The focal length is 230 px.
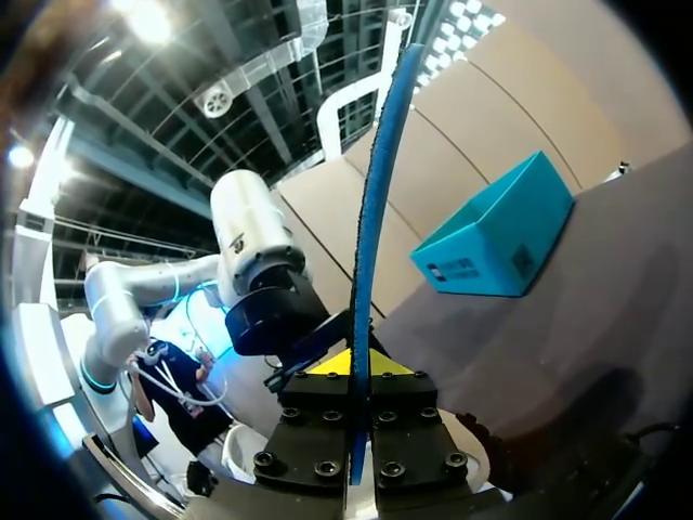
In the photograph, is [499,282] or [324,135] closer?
[499,282]

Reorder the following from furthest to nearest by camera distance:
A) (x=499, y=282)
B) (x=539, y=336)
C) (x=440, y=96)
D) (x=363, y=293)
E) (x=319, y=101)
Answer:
1. (x=319, y=101)
2. (x=440, y=96)
3. (x=499, y=282)
4. (x=539, y=336)
5. (x=363, y=293)

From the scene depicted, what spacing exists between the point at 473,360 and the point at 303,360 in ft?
0.74

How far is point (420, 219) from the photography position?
187.2cm

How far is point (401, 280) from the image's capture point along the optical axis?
5.700 ft

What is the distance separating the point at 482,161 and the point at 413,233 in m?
0.90

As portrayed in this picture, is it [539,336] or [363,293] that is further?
[539,336]

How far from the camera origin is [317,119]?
427.0cm

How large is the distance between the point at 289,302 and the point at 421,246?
1.801ft

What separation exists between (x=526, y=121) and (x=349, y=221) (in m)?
1.84

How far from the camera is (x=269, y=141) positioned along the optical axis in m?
4.68

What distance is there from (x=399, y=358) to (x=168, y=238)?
6285 millimetres

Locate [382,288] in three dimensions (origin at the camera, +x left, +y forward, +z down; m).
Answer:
(-0.154, 1.667, 0.163)

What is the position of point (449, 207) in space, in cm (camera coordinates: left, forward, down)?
(-74.5, 178.4, -49.9)

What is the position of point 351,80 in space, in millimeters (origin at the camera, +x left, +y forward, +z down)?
(229, 3791, -4091)

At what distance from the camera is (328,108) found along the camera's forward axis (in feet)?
13.53

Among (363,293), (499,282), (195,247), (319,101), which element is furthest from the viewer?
(195,247)

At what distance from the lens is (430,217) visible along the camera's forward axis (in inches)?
72.61

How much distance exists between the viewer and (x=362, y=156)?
187.0cm

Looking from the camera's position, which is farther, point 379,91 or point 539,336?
point 379,91

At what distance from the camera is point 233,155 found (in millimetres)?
4239

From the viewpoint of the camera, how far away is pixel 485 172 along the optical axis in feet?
5.34

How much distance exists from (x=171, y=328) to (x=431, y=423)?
243.6 cm
